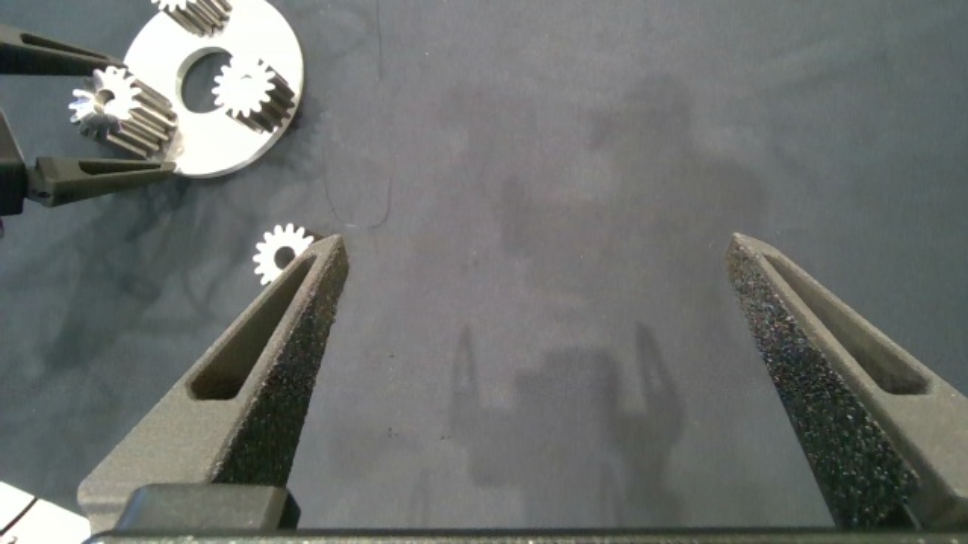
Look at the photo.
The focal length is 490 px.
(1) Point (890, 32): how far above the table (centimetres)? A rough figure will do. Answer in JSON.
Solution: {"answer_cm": 0}
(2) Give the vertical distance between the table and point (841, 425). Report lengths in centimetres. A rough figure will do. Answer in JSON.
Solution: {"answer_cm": 20}
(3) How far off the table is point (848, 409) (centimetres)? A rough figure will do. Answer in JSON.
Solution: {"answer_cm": 21}
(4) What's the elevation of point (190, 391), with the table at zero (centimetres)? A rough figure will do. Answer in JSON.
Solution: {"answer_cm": 22}
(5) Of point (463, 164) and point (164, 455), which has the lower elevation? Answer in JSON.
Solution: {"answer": "point (463, 164)"}
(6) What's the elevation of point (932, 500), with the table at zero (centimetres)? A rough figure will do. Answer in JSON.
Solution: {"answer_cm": 22}
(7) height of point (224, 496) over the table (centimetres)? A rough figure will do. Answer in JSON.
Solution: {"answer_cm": 24}
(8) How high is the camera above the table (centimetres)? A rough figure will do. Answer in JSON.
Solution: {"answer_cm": 30}
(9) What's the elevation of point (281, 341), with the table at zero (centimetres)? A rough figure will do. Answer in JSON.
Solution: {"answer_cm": 21}
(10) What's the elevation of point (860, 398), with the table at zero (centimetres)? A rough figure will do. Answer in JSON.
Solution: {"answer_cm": 21}
